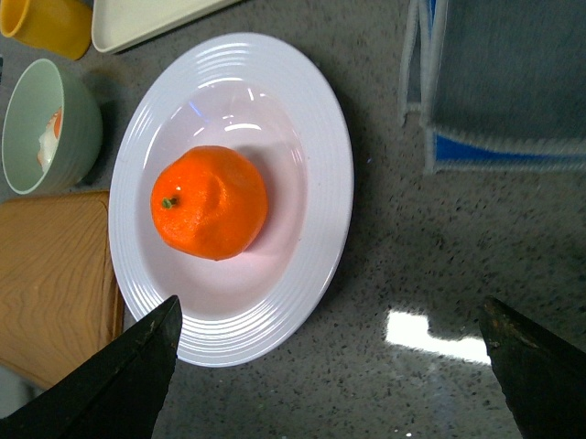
Splitting the photo into two halves along a vertical line through the gripper, is the orange located at (208,197) found in the right or left part?
[1] left
[2] right
1

In a left-right flipped copy of this image, is the gripper to the right or left of the orange located at (208,197)?
[1] left
[2] right
1

